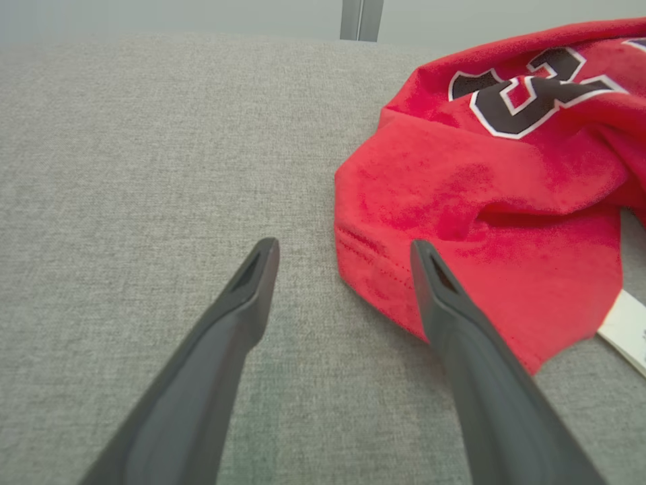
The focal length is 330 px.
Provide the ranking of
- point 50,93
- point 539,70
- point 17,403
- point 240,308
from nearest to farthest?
point 240,308, point 17,403, point 539,70, point 50,93

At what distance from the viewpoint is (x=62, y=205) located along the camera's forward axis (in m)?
0.155

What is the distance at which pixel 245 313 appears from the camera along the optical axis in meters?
0.077

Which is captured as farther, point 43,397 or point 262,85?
point 262,85

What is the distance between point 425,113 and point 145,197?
0.164 meters

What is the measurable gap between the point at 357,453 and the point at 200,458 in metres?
0.062

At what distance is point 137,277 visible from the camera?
0.442 ft

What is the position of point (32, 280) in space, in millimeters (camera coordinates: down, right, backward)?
(15, -116, -132)

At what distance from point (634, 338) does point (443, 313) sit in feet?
0.371

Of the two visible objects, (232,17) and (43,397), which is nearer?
(43,397)

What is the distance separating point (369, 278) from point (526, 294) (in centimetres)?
7.0

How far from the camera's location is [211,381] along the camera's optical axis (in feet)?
0.217

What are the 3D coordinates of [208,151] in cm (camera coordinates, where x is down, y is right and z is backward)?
(-5.1, -6.3, -18.3)

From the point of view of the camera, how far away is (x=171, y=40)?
0.292 m

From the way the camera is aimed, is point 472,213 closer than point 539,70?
Yes

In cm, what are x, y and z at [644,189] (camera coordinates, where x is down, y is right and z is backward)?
(-2.4, 15.0, -14.2)

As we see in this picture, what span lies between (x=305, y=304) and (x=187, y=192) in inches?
3.29

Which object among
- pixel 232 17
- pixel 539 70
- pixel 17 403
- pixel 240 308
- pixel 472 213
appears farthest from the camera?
pixel 232 17

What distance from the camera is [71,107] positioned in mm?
208

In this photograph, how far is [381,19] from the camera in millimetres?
585

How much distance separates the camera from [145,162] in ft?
0.577

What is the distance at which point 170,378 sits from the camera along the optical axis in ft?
0.206

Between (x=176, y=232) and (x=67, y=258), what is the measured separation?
4.4 cm
